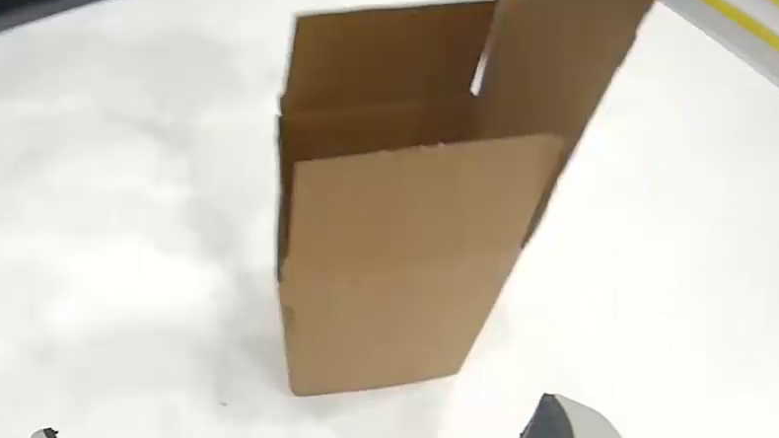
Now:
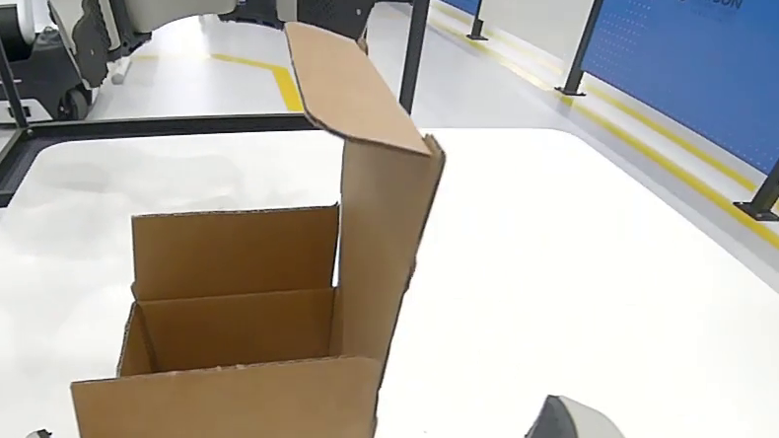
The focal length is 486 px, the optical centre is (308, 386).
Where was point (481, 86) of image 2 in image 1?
out of view
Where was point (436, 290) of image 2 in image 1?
hidden
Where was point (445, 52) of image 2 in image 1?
out of view
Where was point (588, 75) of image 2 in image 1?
out of view
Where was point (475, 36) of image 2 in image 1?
out of view
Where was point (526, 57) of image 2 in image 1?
out of view
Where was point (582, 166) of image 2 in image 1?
out of view
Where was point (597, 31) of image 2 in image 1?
out of view
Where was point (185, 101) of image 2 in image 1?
out of view
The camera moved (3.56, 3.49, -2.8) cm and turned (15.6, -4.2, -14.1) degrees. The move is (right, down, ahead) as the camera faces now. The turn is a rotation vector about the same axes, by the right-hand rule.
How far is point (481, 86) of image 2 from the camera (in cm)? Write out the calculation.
Match in image 1: out of view, so can't triangulate
Depth ≈ 271.7 cm
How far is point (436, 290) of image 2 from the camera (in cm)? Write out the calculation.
Match in image 1: hidden, so can't triangulate
Depth ≈ 32.8 cm
